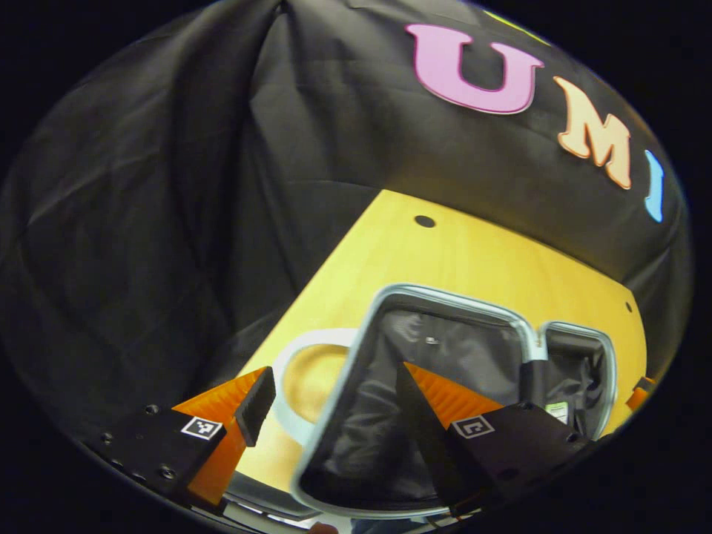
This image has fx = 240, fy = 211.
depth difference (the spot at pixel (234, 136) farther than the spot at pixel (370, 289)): 0.112 m
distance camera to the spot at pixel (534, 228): 0.506 m
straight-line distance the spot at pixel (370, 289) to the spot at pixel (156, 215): 0.466 m
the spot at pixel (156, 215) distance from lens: 0.355 m
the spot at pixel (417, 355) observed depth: 0.232 m
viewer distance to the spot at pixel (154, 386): 0.435 m
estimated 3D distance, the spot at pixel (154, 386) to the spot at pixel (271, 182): 0.814 m
